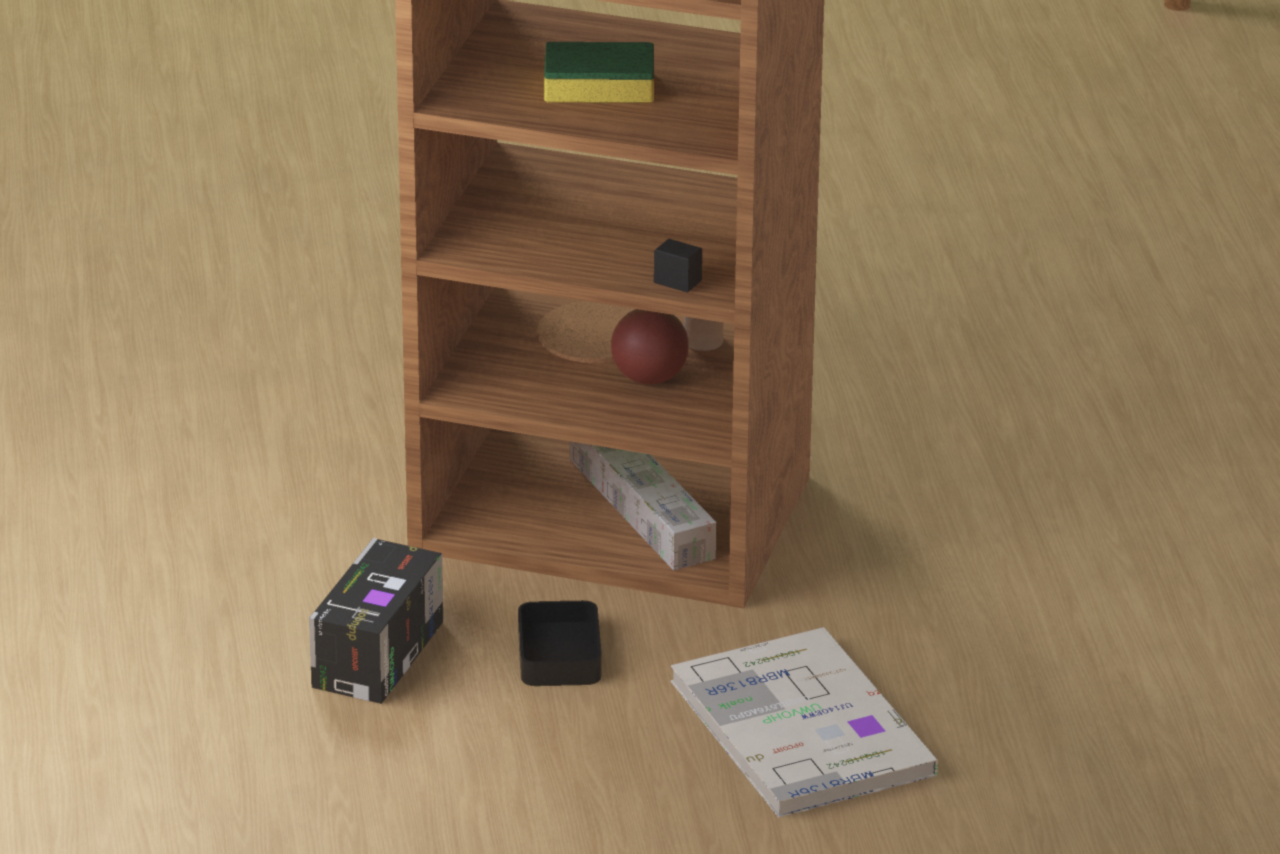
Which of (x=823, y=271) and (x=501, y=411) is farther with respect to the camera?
(x=823, y=271)

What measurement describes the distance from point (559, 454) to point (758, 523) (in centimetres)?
25.6

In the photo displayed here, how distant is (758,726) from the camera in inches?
150.70

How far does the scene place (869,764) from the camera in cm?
378.4

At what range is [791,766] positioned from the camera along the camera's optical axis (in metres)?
3.781

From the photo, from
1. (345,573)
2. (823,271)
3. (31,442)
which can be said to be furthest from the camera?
(823,271)

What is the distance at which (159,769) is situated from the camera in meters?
3.798

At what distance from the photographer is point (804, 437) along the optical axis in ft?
13.566

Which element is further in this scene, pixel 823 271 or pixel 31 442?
pixel 823 271

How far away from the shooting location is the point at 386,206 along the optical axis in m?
4.600

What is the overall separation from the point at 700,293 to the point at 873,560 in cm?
33.3

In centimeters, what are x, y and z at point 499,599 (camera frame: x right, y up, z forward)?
(-12.0, -14.7, 401.2)

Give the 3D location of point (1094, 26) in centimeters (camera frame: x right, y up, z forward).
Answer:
(47.8, 42.1, 494.4)

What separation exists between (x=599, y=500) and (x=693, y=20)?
0.967m

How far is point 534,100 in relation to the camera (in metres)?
3.867

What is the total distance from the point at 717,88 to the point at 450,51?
227 millimetres

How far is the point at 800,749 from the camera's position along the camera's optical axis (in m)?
3.801
